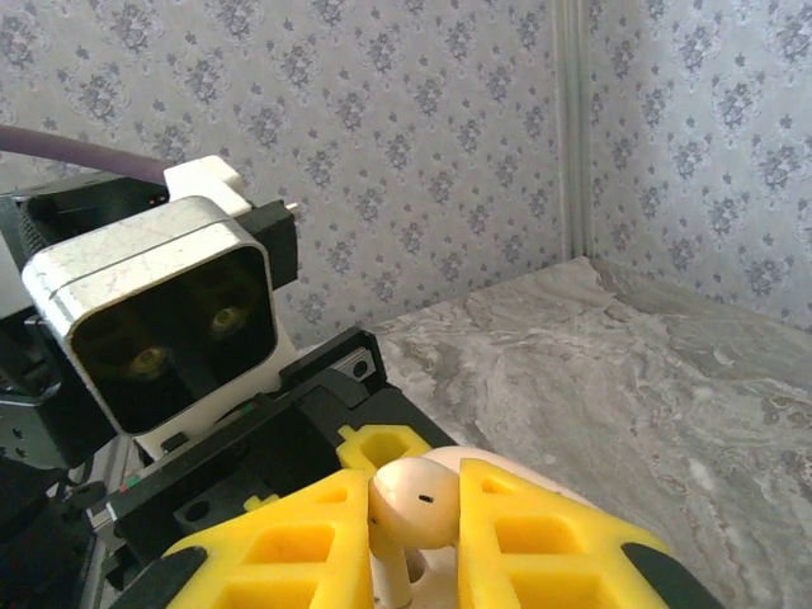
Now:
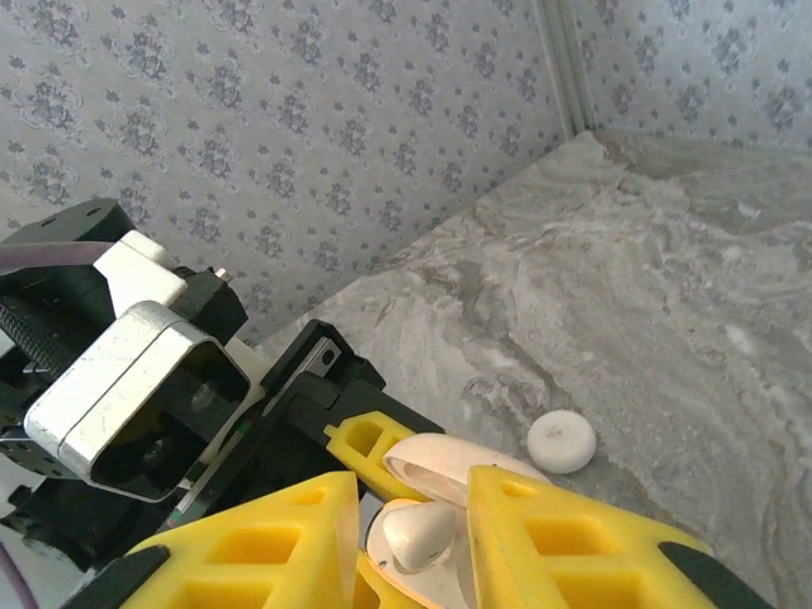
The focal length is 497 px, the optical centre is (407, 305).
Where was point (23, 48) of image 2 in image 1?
[93, 43]
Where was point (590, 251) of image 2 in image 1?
[569, 362]
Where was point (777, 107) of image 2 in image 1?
[758, 274]
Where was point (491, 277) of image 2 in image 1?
[469, 364]
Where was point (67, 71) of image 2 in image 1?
[126, 73]
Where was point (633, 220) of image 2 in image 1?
[615, 343]
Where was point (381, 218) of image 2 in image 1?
[375, 286]
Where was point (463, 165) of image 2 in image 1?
[464, 258]
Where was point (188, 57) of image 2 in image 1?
[240, 93]
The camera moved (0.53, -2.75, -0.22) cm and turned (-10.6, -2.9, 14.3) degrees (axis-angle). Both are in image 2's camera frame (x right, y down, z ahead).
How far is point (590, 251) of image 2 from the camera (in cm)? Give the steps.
Same point in image 1: (569, 362)
Lens distortion: small
Corrected for the turn = (569, 362) rotated by (10.6, 2.9, -14.3) degrees = (596, 225)
Shift in y = 225 - 251 = -26 px
Pixels from centre = 225 - 305 = -80 px
Depth = (focal length * move down - pixels from centre * move ahead) / shift = (497 * (-2.75) - (-80) * (-0.22)) / (-26) = (-1366.75 - 17.6) / (-26) = -1384.35 / (-26) = 53.2 cm
